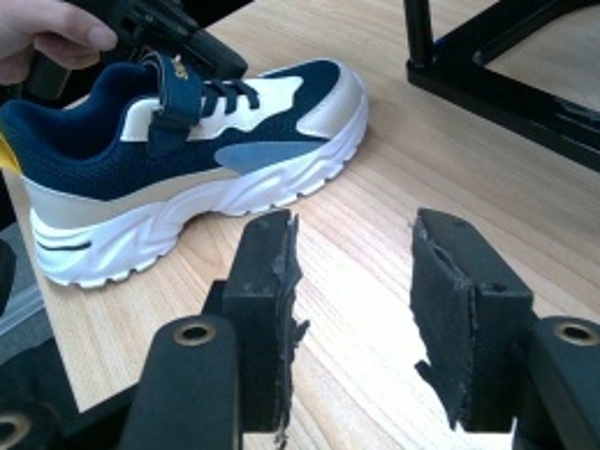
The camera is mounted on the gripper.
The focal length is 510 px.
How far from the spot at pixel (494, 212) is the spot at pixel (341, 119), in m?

0.102 m

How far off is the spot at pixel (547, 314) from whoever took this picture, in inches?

8.5 in

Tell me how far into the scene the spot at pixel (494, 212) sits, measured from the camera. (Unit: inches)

10.3 in

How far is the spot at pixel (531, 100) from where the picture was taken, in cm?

29.2 cm

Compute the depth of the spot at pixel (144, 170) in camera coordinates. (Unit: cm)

28.1 cm

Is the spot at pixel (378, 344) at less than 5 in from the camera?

nope

